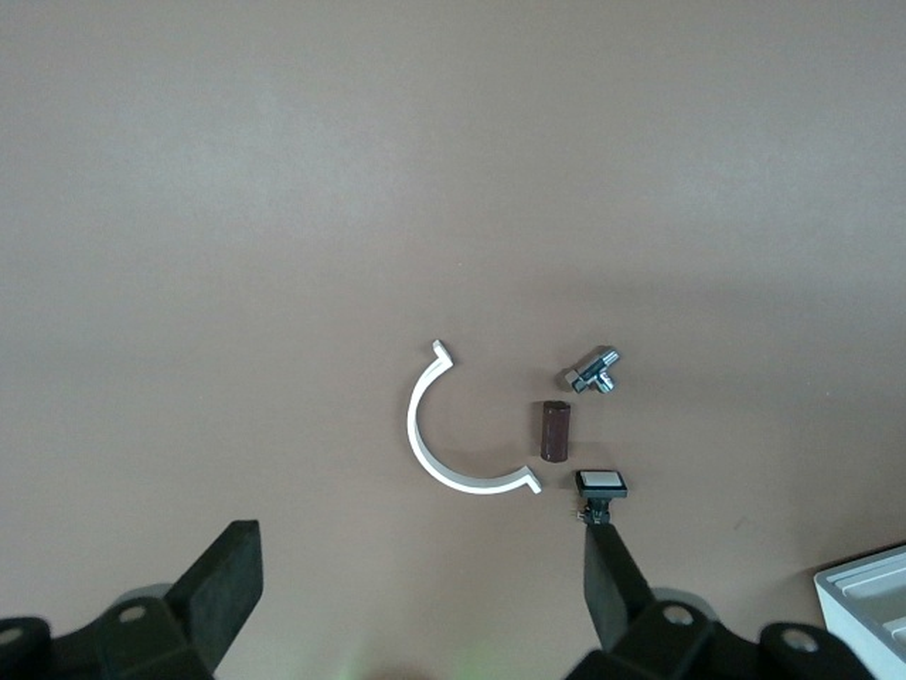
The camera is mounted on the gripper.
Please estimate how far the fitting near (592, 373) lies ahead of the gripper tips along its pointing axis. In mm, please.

413 mm

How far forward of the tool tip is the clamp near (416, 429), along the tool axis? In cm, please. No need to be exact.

43 cm

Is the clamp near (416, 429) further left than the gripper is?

yes

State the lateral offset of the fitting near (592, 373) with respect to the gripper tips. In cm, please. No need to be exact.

15 cm to the right

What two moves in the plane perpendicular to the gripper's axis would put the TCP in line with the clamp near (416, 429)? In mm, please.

35 mm to the left, 67 mm down

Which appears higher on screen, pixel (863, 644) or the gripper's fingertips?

the gripper's fingertips

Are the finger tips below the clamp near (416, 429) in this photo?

yes

